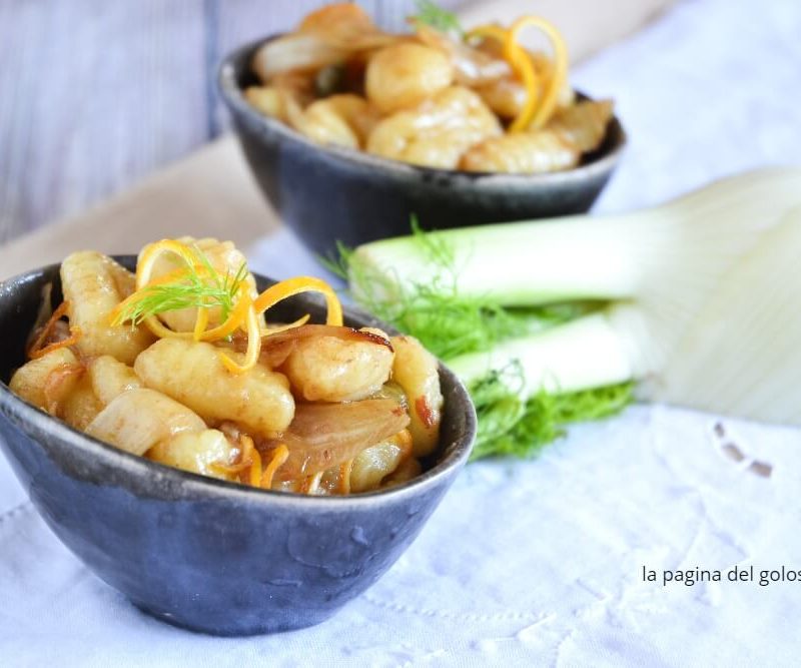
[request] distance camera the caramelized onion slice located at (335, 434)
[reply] Approximately 0.416 metres.
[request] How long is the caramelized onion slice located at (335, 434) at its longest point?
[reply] Approximately 0.033 metres.
